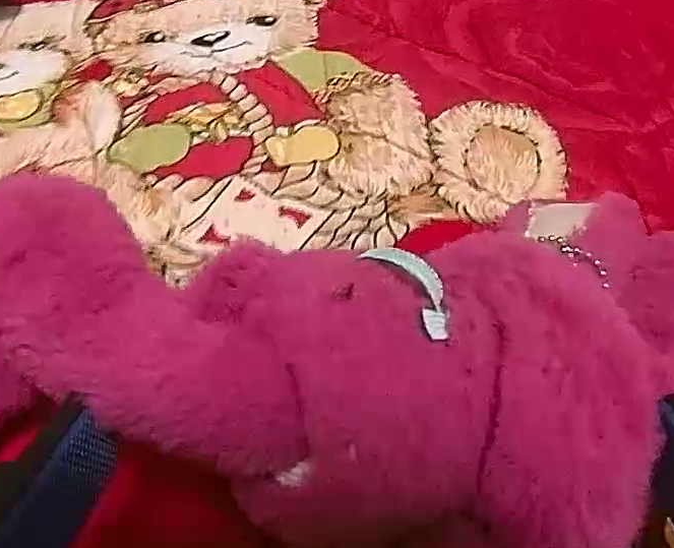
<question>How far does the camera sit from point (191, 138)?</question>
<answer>Approximately 26.0 centimetres.</answer>
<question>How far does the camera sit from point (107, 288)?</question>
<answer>Approximately 11.7 centimetres.</answer>
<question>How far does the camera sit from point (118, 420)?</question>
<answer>Approximately 10.6 centimetres.</answer>
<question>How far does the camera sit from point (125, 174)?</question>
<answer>Approximately 24.3 centimetres.</answer>
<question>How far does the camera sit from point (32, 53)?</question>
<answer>Approximately 31.1 centimetres.</answer>
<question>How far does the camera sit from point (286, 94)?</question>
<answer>Approximately 28.8 centimetres.</answer>
